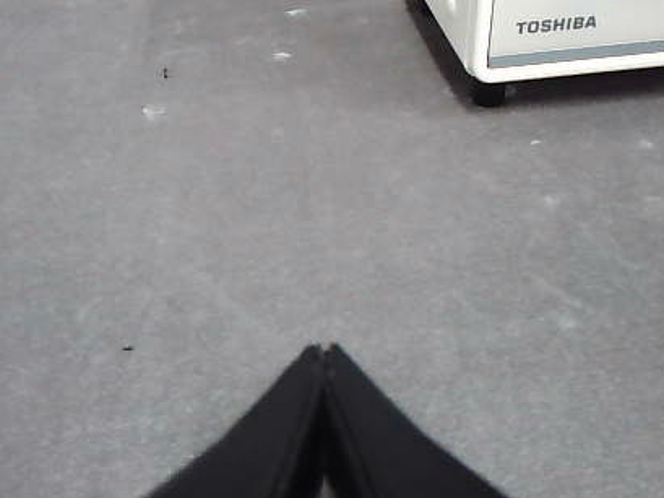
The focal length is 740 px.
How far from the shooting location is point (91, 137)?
0.408 metres

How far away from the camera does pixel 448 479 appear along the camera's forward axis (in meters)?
0.085

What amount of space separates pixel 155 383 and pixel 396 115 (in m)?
0.217

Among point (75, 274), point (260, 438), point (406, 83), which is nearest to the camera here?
point (260, 438)

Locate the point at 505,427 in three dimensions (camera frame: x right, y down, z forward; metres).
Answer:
(0.057, 0.059, 0.246)

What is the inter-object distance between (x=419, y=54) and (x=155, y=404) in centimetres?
30.5

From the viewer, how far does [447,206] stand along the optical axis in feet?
1.128

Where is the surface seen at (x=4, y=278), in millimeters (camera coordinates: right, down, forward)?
(-140, 12, 315)

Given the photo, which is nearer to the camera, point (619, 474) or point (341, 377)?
point (341, 377)

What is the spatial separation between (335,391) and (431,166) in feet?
0.896

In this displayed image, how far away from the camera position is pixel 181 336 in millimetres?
284

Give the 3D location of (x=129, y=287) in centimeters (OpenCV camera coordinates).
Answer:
(-8.5, 1.6, 30.8)

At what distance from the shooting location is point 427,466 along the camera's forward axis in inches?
3.47

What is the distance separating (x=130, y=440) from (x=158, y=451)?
1.1 cm

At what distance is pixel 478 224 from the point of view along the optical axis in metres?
0.332

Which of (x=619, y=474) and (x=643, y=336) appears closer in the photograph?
(x=619, y=474)

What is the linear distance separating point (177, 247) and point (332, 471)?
0.229 metres

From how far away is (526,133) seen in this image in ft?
1.283

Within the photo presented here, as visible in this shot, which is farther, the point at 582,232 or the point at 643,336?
the point at 582,232

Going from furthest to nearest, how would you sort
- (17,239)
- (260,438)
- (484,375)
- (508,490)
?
(17,239) > (484,375) > (508,490) > (260,438)

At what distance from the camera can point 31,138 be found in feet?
1.343

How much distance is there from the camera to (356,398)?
108 mm

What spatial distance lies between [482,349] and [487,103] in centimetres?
19.0
